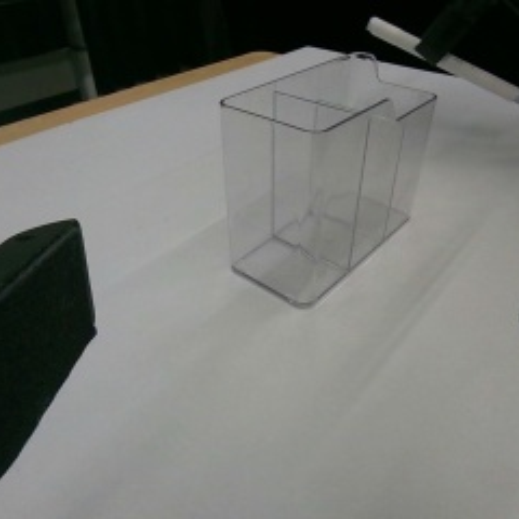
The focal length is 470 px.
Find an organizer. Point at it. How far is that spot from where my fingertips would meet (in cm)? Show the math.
Where the fingertips would meet: pixel (315, 286), depth: about 11.2 cm
Organizer: pixel (331, 200), depth: about 22.7 cm
Ahead = object depth - fingertip depth = 22.7 - 11.2 = 11.5 cm
Right of the fingertips: about 1.9 cm
Down from the fingertips: about -3.5 cm
Straight-line distance = sqrt(ahead^2 + right^2 + down^2) = sqrt(11.5^2 + 1.9^2 + (-3.5)^2) = 12.2 cm
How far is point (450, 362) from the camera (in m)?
0.227
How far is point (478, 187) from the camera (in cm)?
37.0
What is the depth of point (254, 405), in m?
0.208
